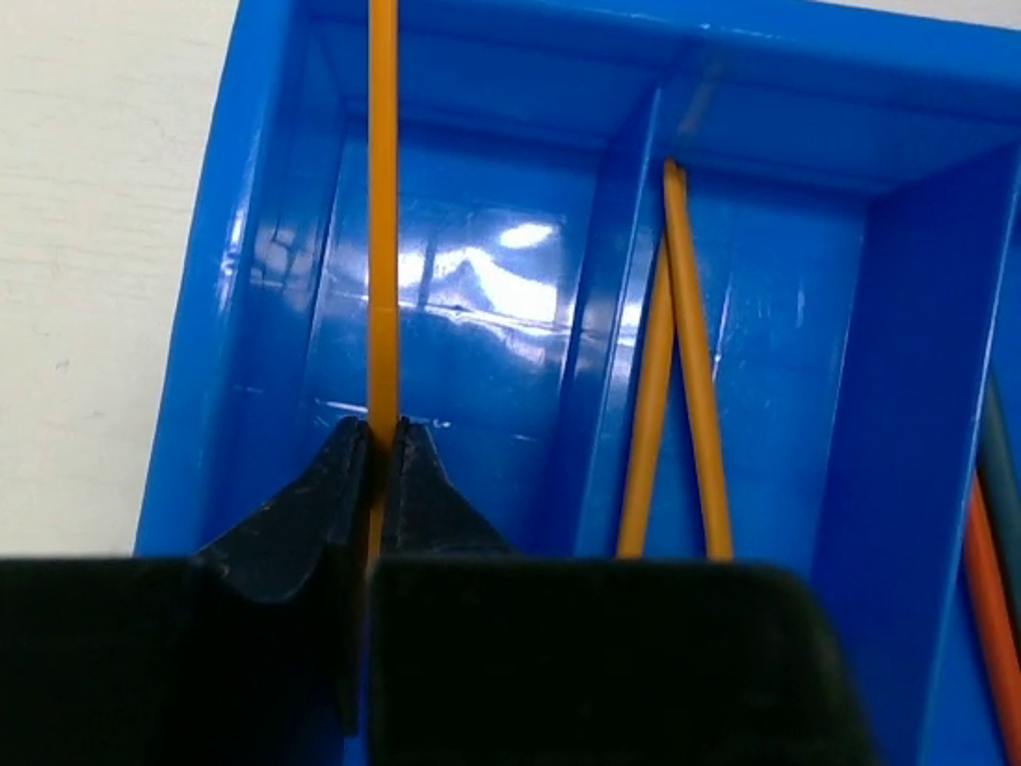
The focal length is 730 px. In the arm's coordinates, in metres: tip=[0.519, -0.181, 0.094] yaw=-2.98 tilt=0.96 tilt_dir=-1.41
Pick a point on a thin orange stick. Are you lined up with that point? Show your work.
Thin orange stick: pixel (382, 424)
Spot straight below the gripper: (395, 430)
Gap right in the picture ≈ -0.001 m
Gap up in the picture ≈ 0.003 m
Picture right, in the arm's axes = (cos(yaw), sin(yaw)) = (cos(-2.98), sin(-2.98)) = (-0.987, -0.161)
Picture up, in the arm's axes = (-sin(yaw), cos(yaw)) = (0.161, -0.987)
Move = gap right · picture right + gap up · picture up = -0.001 · (-0.987, -0.161) + 0.003 · (0.161, -0.987) = (0.001, -0.003) m
New position = tip + move = (0.519, -0.181) + (0.001, -0.003) = (0.520, -0.184) m
Distance to move = √(0.001² + (-0.003)²) = 0.003 m
Lined up (within 0.02 m)? 0.003 < 0.02, so yes
